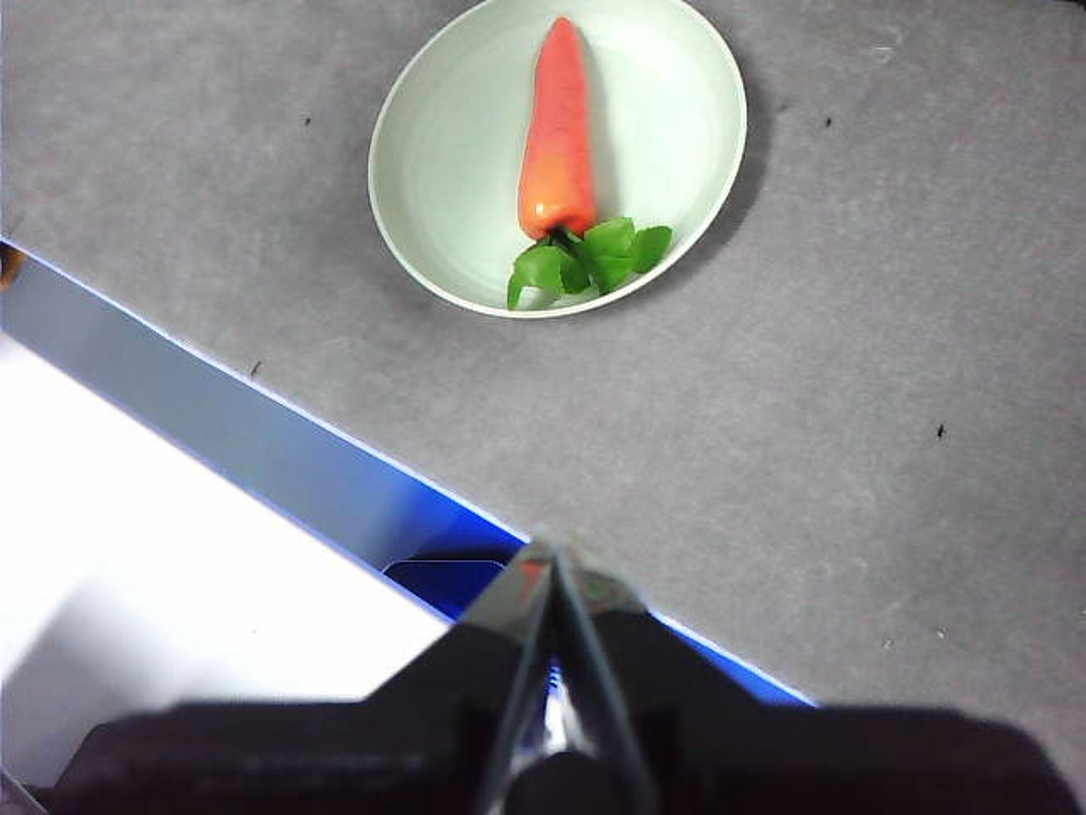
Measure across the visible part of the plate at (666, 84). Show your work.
Real size ≈ 19.7 cm
Edge pixels: (369, 159), (738, 159)
Size in pixels = 738 - 369 = 369 px
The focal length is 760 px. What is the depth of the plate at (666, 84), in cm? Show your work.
Distance = focal length · real size / size in pixels = 760 · 19.7 / 369 = 40.6 cm
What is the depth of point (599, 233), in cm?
35.2
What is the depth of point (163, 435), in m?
0.424
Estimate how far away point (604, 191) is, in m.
0.401
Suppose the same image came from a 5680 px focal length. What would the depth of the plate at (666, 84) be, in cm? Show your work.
Distance = focal length · real size / size in pixels = 5680 · 19.7 / 369 = 303.2 cm
